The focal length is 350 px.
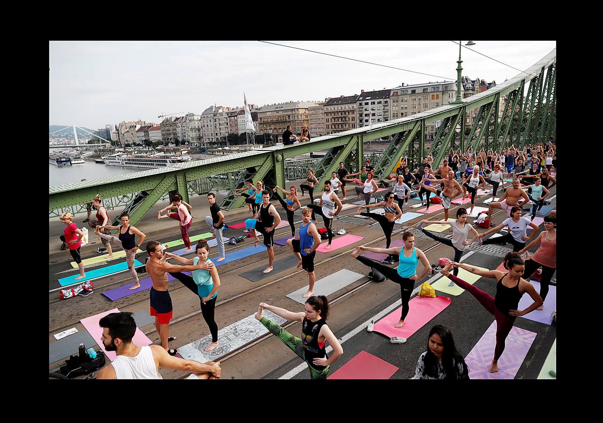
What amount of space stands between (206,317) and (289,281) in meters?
3.19

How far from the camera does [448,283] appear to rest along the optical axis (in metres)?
8.23

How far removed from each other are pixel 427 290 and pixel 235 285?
440 centimetres

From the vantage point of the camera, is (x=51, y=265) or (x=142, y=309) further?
(x=51, y=265)

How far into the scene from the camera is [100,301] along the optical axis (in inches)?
319

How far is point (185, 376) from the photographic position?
553 cm

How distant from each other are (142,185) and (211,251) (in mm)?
4417

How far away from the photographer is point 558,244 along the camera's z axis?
264cm

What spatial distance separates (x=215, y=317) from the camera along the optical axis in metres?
7.07

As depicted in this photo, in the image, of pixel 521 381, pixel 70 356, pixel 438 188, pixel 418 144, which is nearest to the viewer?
pixel 521 381

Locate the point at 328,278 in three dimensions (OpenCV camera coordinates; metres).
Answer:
(0.67, 1.66, 8.80)

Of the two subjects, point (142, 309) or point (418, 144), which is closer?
point (142, 309)

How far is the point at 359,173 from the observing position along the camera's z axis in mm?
18859

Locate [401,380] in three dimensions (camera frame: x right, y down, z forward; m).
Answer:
(0.67, 1.12, 2.35)

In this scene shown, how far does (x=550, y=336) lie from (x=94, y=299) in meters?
9.28

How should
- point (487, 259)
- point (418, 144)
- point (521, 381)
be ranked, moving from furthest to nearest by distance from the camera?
1. point (418, 144)
2. point (487, 259)
3. point (521, 381)

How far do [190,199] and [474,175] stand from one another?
13.5 meters

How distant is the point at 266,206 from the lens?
9633 mm

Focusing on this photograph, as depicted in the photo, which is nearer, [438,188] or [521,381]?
[521,381]

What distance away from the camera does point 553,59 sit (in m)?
34.8

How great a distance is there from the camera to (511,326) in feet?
16.1

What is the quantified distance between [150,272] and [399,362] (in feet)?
13.6

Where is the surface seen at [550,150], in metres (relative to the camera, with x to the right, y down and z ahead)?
(15.70, -3.87, 22.30)
